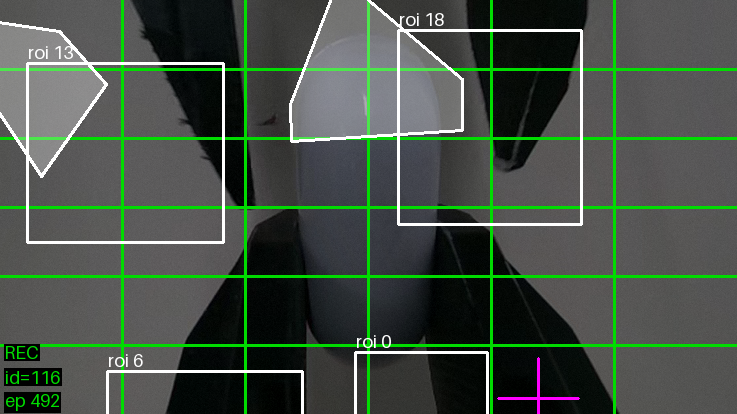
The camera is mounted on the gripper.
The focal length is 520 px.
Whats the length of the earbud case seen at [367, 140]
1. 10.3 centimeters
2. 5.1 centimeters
2. 5.1 centimeters
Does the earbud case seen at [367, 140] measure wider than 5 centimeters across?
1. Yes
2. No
2. No
